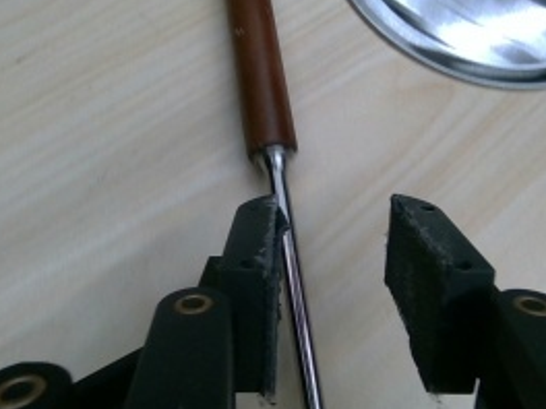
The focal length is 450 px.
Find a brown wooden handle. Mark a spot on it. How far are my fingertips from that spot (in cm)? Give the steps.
Where the fingertips would meet: at (334, 234), depth ≈ 11.4 cm
Brown wooden handle: at (267, 116), depth ≈ 15.4 cm
Forward = object depth - fingertip depth = 15.4 - 11.4 = 4.0 cm
Right of the fingertips ≈ -1.9 cm
Down from the fingertips ≈ -3.8 cm
Straight-line distance = sqrt(forward^2 + right^2 + down^2) = sqrt(4.0^2 + (-1.9)^2 + (-3.8)^2) = 5.8 cm
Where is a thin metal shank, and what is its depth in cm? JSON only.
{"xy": [271, 153], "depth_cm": 15.4}
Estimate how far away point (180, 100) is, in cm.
16.7
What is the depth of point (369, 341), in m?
0.147
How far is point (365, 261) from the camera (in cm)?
15.6
